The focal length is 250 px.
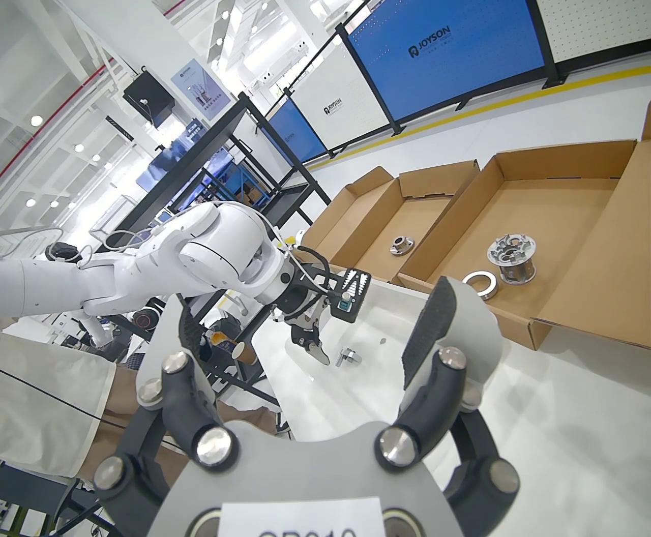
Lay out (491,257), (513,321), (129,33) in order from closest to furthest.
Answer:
(513,321), (491,257), (129,33)

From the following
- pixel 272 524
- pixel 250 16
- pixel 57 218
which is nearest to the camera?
pixel 272 524

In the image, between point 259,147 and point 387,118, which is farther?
point 259,147

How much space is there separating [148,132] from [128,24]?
5.869 ft

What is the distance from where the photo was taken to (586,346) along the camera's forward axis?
254 mm

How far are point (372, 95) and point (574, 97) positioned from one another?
1680 millimetres

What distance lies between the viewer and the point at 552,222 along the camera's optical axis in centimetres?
36.4

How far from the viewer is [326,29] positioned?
10.844 feet

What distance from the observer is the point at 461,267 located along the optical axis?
16.92 inches

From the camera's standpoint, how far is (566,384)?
0.247 m

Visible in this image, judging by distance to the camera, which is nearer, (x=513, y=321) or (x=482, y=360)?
(x=482, y=360)

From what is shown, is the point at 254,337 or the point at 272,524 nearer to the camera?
the point at 272,524

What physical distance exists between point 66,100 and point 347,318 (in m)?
5.297

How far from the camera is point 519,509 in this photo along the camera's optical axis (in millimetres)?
212

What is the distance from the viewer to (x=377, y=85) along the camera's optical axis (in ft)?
7.293

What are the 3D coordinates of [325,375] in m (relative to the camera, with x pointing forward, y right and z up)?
(0.482, 0.005, -0.217)

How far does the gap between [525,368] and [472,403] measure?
0.978 ft

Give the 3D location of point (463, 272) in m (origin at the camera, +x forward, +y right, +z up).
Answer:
(0.420, 0.244, -0.014)

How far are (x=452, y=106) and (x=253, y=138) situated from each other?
9.210ft

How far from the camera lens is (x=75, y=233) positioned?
4179 millimetres

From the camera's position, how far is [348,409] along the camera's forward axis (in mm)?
401

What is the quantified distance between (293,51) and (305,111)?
177.3 cm

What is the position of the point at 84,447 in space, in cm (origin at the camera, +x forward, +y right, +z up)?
(56.9, -61.2, -46.5)
